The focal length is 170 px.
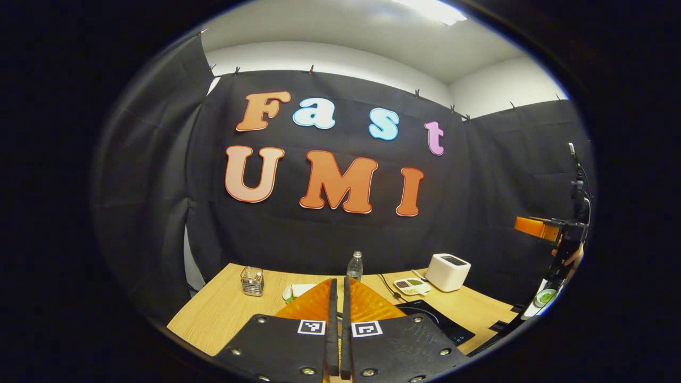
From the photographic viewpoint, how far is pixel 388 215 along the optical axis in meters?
0.84

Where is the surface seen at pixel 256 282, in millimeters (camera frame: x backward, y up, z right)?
(-469, -348, -292)

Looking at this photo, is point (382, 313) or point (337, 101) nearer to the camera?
point (382, 313)

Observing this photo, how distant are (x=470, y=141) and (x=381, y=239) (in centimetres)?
93.3

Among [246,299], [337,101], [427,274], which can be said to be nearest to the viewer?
[246,299]

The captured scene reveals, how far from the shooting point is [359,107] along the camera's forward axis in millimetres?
801

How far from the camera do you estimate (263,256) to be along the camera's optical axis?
776mm

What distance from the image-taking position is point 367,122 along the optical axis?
2.649 ft

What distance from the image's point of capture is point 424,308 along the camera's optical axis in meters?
0.39

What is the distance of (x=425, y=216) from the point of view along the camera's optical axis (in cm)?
86.3

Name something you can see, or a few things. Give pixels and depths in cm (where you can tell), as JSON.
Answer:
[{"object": "white box-shaped appliance", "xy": [447, 272], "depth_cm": 51.6}, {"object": "sandwich", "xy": [298, 291], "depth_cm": 48.7}, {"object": "black induction cooktop", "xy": [444, 325]}, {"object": "water bottle", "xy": [354, 266]}, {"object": "glass holder", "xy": [251, 280]}, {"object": "wooden table", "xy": [223, 313]}]

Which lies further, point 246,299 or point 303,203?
point 303,203

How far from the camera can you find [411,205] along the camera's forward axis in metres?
0.84

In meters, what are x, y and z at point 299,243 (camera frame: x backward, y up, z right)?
(-0.800, -0.280, -0.202)

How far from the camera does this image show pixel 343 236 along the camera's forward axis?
0.83 metres

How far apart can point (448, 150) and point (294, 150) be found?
912 millimetres

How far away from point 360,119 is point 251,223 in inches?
32.13

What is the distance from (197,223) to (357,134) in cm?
99.5
